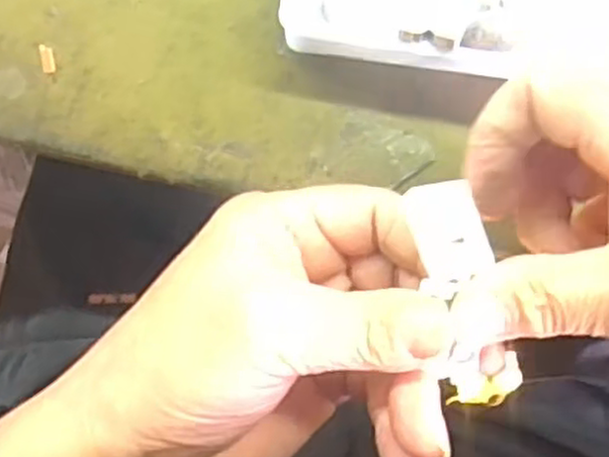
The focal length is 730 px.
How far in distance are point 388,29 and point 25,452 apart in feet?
0.54

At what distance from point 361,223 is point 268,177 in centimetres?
5.7

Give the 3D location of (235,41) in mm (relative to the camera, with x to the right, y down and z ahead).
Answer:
(-24, -67, 264)

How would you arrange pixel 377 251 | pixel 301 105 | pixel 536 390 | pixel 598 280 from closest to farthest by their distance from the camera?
pixel 598 280, pixel 377 251, pixel 301 105, pixel 536 390

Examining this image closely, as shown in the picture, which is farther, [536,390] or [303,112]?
[536,390]

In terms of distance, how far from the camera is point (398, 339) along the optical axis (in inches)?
7.54

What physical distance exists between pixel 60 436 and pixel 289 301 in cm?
7.2

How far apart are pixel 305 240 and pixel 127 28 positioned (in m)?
0.11

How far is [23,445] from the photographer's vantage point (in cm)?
21.1

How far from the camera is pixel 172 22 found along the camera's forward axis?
0.27 m

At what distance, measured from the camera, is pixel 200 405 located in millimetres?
193

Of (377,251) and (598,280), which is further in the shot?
(377,251)

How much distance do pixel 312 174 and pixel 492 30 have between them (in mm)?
81

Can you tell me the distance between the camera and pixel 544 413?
36.5cm

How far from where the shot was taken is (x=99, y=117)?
0.27 meters

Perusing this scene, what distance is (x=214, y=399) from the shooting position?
19.1 centimetres

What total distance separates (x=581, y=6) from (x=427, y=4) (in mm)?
54

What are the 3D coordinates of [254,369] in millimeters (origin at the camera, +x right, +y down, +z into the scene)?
(-12, 36, 192)

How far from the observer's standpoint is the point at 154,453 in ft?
0.68

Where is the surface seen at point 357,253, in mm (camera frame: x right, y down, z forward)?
(17, 8, 223)

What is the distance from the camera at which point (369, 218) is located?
21.8 centimetres

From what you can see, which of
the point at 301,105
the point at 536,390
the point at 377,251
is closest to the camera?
the point at 377,251

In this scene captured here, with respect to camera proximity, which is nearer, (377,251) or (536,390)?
(377,251)
